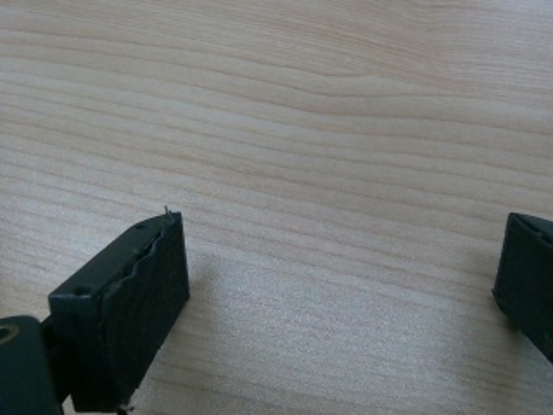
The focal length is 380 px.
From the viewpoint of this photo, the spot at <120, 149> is 13 cm away.
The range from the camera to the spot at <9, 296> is 11 cm.
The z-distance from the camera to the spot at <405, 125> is 12 cm.
